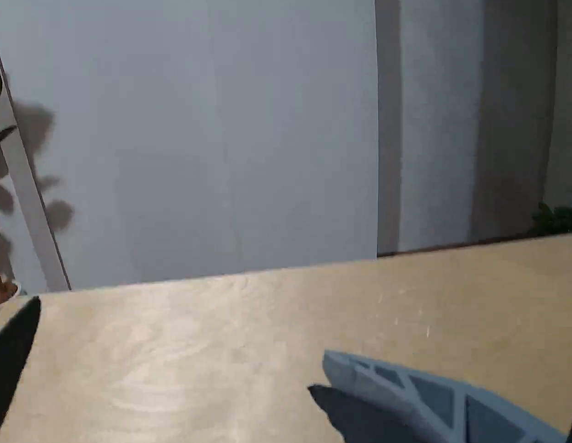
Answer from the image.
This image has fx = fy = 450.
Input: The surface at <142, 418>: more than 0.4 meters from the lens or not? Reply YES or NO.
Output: NO
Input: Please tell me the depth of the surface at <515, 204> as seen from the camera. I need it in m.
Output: In camera coordinates, the surface at <515, 204> has a depth of 2.01 meters.
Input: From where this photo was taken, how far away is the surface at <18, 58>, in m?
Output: The z-distance from the camera to the surface at <18, 58> is 1.43 meters.
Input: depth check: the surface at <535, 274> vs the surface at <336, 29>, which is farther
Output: Of the surface at <535, 274> and the surface at <336, 29>, the camera is farther from the surface at <336, 29>.
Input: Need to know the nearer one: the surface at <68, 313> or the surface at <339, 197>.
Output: Of the surface at <68, 313> and the surface at <339, 197>, the lower depth value goes to the surface at <68, 313>.
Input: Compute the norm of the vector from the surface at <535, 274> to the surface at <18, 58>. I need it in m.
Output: The straight-line distance between the surface at <535, 274> and the surface at <18, 58> is 1.67 meters.
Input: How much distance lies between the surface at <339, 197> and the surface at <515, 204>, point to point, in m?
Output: The 3D distance between the surface at <339, 197> and the surface at <515, 204> comes to 0.86 meters.
